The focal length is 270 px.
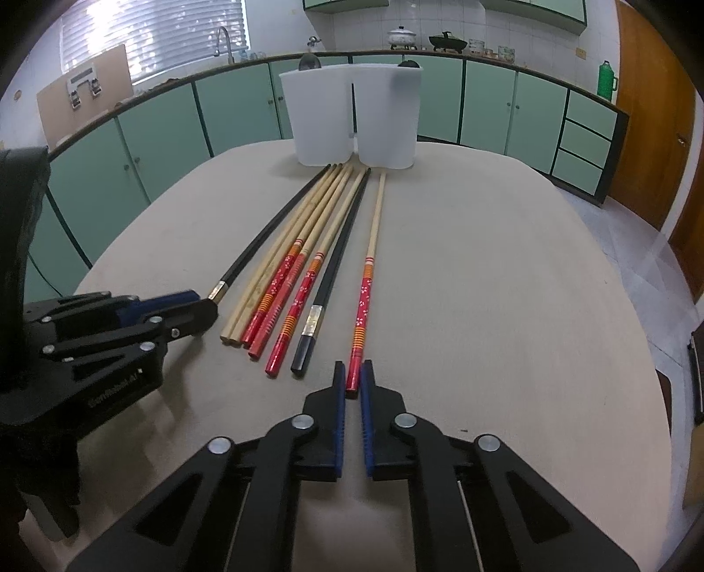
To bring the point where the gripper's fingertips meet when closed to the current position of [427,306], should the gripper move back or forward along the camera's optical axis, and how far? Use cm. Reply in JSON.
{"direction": "forward", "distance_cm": 2.1}

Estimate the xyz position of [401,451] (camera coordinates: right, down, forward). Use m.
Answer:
(0.015, 0.045, 0.070)

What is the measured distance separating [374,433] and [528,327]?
0.12 m

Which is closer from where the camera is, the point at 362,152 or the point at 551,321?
the point at 551,321

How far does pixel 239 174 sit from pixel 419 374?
0.33 meters

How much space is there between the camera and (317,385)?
124 mm

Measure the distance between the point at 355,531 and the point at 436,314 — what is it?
11.7 centimetres

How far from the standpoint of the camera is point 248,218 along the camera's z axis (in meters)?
0.23

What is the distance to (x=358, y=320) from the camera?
14.3 cm

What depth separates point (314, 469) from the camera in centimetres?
6.5

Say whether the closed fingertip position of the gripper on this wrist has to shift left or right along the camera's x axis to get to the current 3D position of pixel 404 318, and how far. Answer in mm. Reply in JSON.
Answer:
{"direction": "right", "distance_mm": 27}

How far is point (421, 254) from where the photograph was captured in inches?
7.05

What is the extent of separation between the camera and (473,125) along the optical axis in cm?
149.1

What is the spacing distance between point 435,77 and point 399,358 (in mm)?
2108

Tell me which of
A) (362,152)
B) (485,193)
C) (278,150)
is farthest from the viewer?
(278,150)

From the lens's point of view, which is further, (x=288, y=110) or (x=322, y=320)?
(x=288, y=110)

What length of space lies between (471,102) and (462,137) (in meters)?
0.30

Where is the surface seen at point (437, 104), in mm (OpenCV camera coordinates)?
(623, -1433, 1531)

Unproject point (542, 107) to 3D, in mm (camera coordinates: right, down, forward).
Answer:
(1228, -1240, 1071)

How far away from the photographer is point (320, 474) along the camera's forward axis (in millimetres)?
65

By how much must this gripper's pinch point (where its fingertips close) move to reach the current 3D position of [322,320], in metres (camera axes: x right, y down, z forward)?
(-0.018, -0.025, 0.019)

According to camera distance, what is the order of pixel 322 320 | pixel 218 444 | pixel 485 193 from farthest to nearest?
pixel 485 193, pixel 322 320, pixel 218 444

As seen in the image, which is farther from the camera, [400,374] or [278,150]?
[278,150]

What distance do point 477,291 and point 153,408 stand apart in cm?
20.6

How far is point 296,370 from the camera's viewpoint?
0.12 m

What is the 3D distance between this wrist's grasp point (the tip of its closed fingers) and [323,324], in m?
0.03

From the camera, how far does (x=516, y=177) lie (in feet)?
0.89
